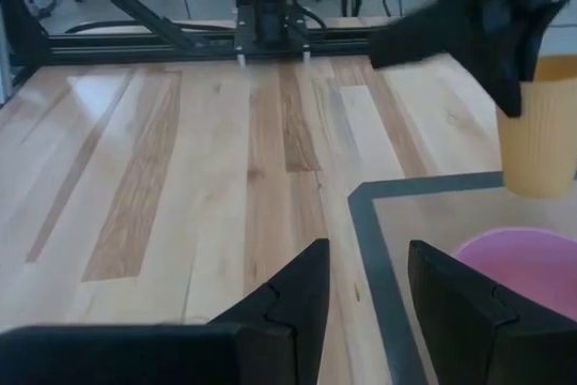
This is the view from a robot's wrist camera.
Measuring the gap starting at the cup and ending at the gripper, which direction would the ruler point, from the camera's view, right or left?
left
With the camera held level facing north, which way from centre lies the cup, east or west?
east
